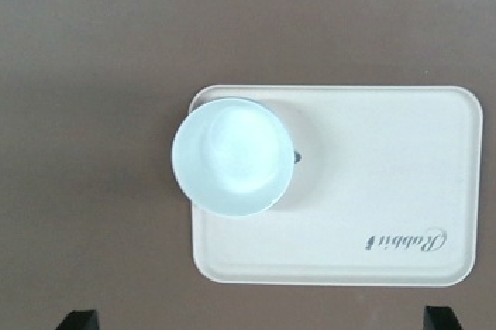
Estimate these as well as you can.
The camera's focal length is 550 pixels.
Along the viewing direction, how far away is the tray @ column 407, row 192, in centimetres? 58.4 centimetres.
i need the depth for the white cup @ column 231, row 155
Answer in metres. 0.566 metres.
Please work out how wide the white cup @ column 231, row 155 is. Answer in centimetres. 12.0 centimetres.
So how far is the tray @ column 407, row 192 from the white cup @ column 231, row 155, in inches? 7.5 inches.
